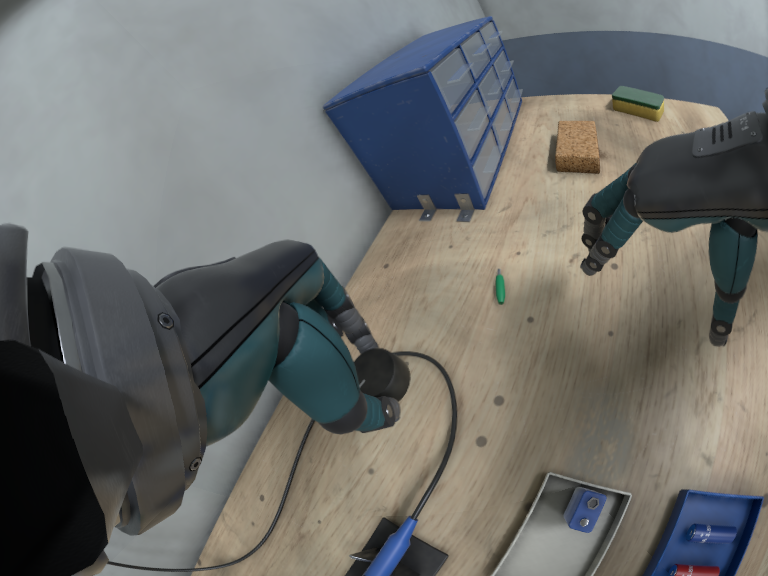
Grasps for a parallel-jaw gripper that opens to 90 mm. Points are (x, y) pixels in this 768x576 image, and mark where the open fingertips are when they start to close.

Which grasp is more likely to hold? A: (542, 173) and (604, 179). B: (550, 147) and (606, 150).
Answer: B

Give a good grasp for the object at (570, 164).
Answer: [[552, 149], [604, 151]]

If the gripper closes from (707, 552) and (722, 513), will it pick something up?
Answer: Yes

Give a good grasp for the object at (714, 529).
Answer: [[699, 554], [716, 510]]

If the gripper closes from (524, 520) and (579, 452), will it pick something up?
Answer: No

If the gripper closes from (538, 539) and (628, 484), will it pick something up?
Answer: Yes

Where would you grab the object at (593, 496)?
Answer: [[557, 500], [606, 513]]

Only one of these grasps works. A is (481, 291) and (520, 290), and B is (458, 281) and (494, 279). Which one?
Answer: A

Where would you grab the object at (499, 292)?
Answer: [[486, 289], [515, 286]]

